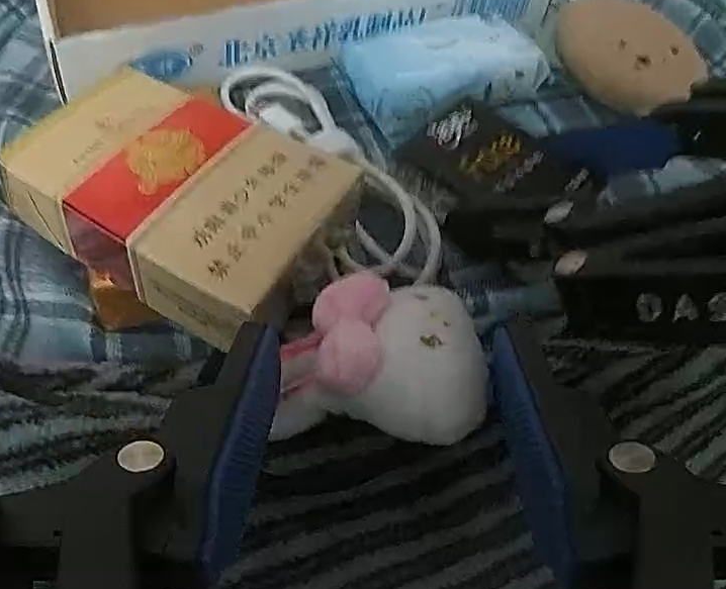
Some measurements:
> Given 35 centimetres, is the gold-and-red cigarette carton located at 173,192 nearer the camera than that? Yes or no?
yes
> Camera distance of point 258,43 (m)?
About 0.225 metres from the camera.
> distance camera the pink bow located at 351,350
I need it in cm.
I'd say 11.7 centimetres.
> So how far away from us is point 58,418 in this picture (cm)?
Close to 12.0 centimetres.
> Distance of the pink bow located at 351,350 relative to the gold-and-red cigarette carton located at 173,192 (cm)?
Estimated: 6.3 centimetres.
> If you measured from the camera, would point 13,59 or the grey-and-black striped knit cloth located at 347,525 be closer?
I'd say the grey-and-black striped knit cloth located at 347,525.
